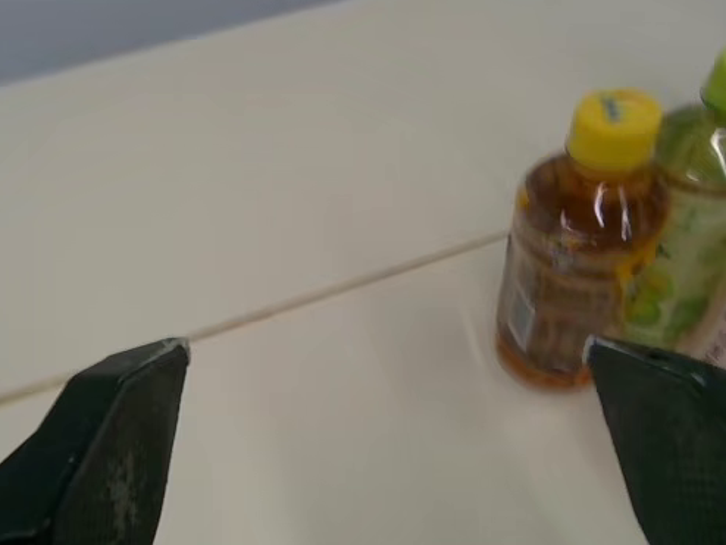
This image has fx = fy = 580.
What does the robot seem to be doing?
Probably reaching for a bottle
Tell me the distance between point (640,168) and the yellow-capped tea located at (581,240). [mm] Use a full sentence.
The estimated distance from the yellow-capped tea located at (581,240) to point (640,168) is 36 mm.
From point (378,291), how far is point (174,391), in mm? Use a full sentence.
Going straight from point (378,291) to point (174,391) covers 311 mm.
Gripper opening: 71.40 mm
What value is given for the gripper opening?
71.40 mm
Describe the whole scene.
Two dark gripper fingers come in from the lower corners over a pale, mostly empty surface crossed by a thin seam. On the right stands a bottle of amber-brown liquid with a yellow cap, next to a green-capped bottle that is partly out of frame. The image is somewhat blurry.
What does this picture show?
A gripper's two dark fingers are open over a pale surface, with drink bottles standing on the right.
